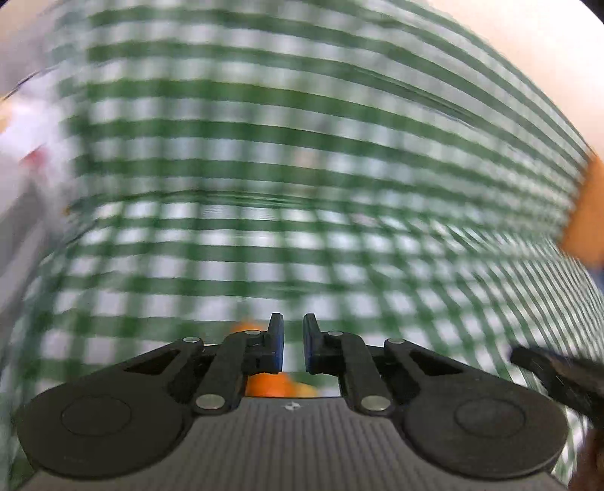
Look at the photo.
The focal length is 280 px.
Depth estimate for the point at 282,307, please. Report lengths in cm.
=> Estimated at 31.8 cm.
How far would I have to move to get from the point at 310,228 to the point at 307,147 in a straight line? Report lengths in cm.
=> Best guess: 12.5 cm.
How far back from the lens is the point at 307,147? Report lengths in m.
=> Roughly 0.408 m from the viewpoint.
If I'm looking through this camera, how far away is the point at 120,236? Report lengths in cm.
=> Estimated at 33.4 cm.
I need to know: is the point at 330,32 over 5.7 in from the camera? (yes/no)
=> Yes.
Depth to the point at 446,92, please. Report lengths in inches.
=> About 15.5 in from the camera.
